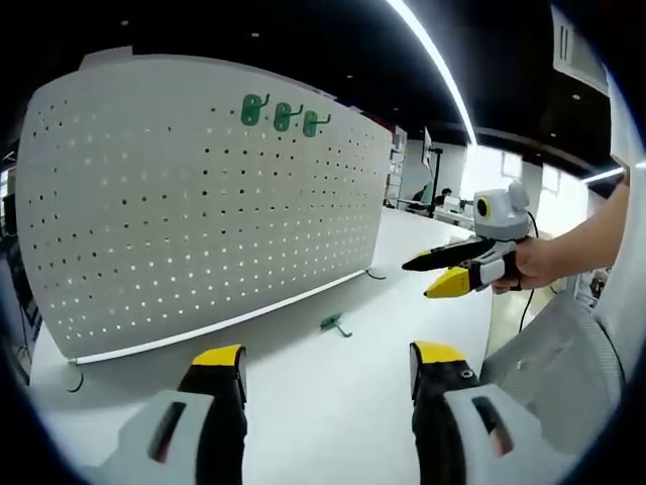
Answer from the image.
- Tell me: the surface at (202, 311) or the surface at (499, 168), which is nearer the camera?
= surface at (202, 311)
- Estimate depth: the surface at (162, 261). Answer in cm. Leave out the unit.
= 20.2
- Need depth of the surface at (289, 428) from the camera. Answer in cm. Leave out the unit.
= 16.2
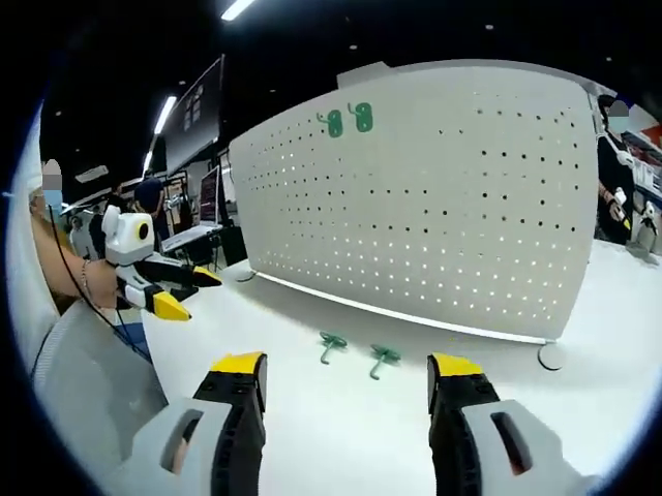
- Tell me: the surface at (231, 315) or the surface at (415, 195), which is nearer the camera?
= surface at (415, 195)
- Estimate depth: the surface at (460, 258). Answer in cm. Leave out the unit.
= 26.0
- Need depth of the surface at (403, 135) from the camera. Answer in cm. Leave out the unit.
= 24.5
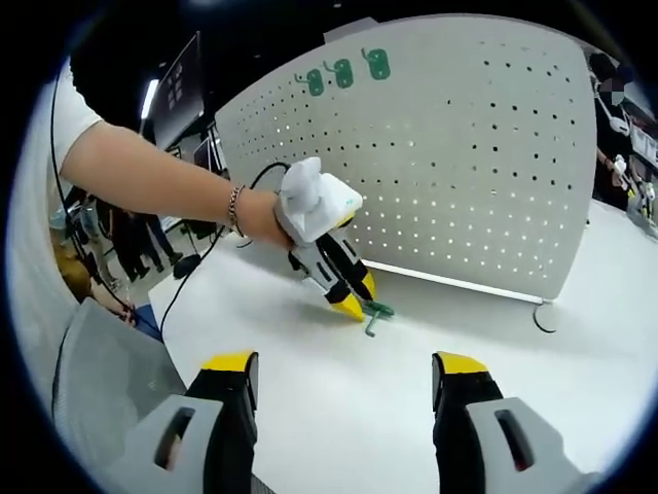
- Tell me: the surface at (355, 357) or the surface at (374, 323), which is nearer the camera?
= surface at (355, 357)
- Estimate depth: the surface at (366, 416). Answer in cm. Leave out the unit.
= 17.2
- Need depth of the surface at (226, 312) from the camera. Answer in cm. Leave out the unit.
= 33.9
